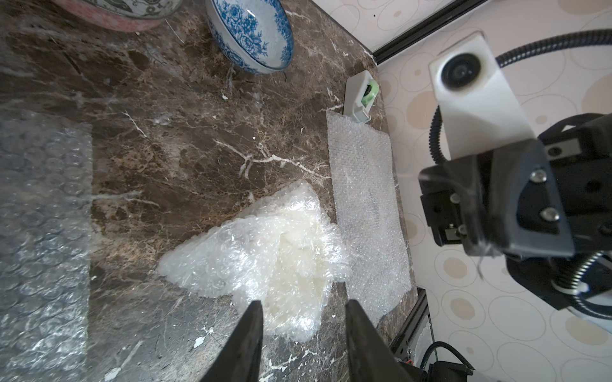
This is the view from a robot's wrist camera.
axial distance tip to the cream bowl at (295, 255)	0.113 metres
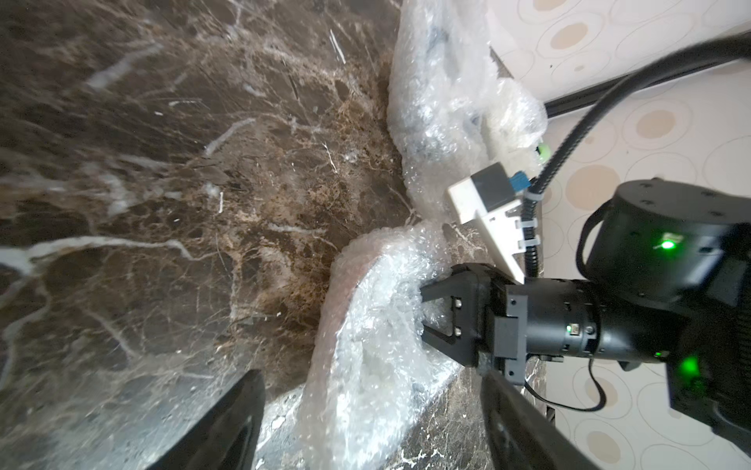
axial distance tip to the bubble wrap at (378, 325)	0.065 metres
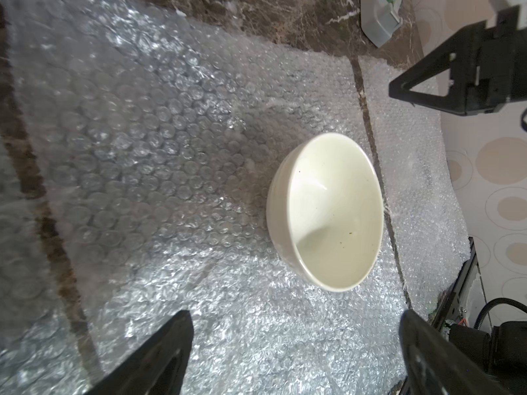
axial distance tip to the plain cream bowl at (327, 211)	0.137 metres
